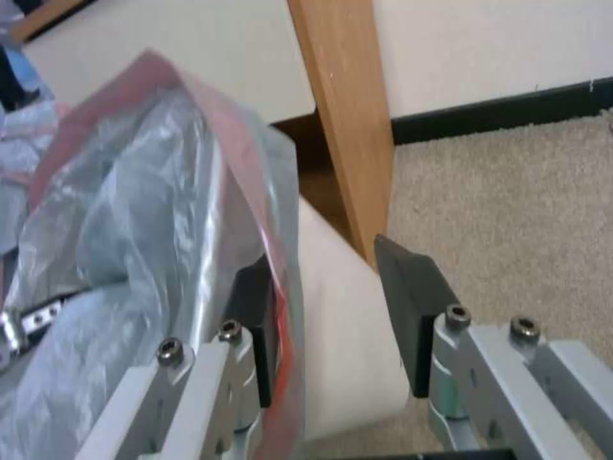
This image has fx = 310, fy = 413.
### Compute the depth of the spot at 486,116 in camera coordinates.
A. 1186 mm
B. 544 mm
B

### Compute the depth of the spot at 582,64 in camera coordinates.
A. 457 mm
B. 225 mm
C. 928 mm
A

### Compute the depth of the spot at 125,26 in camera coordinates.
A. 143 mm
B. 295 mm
B

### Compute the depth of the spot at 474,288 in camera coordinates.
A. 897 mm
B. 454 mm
B

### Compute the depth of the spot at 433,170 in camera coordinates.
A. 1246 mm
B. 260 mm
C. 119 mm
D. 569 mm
D

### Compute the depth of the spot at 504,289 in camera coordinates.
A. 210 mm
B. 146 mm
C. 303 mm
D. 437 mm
D

